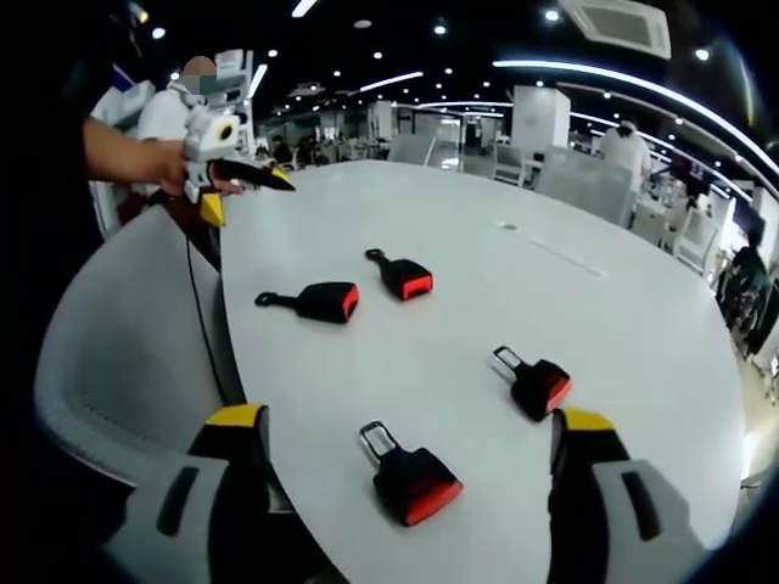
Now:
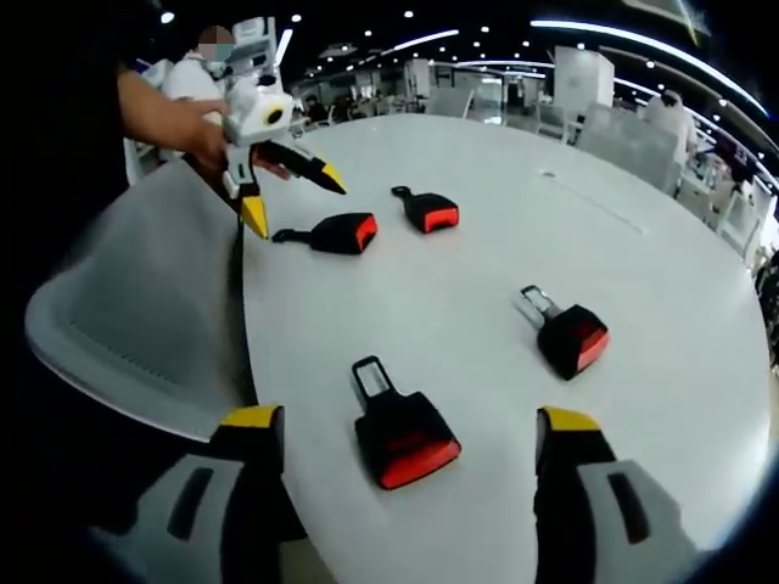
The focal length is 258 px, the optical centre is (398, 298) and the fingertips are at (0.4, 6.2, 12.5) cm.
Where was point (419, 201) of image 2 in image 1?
[395, 267]
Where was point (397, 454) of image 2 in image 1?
[413, 497]
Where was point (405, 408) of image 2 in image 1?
[414, 462]
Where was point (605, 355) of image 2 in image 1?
[568, 399]
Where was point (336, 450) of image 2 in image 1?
[356, 502]
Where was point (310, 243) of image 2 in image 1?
[296, 309]
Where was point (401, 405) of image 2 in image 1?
[409, 460]
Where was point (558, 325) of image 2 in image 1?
[528, 379]
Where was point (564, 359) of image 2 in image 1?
[534, 406]
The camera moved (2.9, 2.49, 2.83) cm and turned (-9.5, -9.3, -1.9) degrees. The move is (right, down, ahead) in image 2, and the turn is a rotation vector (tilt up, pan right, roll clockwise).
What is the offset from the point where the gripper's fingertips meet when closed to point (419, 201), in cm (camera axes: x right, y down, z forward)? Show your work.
In image 1: (395, 267)
Lens distortion: small
With the camera's turn undone = (395, 267) rotated by (9.5, 9.3, 1.9) degrees = (440, 222)
Disparity in x = 440 − 419 = 21 px
Pixels from centre = 440 − 398 = 42 px
Depth = (focal length × move right − pixels from centre × move ahead) ÷ disparity = (258 × 2.9 − 42 × 2.83) ÷ 21 = (748.2 − 118.86) ÷ 21 = 629.34 ÷ 21 = 30.0 cm
Right of the camera ≈ 2.6 cm
Down from the camera ≈ -11.9 cm
Offset = (right, down, depth) − fingertips = (2.6, -11.9, 30.0) − (0.4, 6.2, 12.5) = (2.2, -18.1, 17.5) cm
If I closed now, would that point be between the fingertips? no
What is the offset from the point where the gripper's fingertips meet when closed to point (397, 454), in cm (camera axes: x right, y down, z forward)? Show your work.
In image 1: (413, 497)
Lens distortion: significant, but it mostly cancels in the depth
With the camera's turn undone = (413, 497) rotated by (9.5, 9.3, 1.9) degrees = (447, 440)
Disparity in x = 447 − 397 = 50 px
Pixels from centre = 447 − 398 = 49 px
Depth = (focal length × move right − pixels from centre × move ahead) ÷ disparity = (258 × 2.9 − 49 × 2.83) ÷ 50 = (748.2 − 138.67) ÷ 50 = 609.53 ÷ 50 = 12.2 cm
Right of the camera ≈ 0.0 cm
Down from the camera ≈ 8.5 cm
Offset = (right, down, depth) − fingertips = (0.0, 8.5, 12.2) − (0.4, 6.2, 12.5) = (-0.4, 2.3, -0.3) cm
If I closed now, would that point be between the fingertips? no
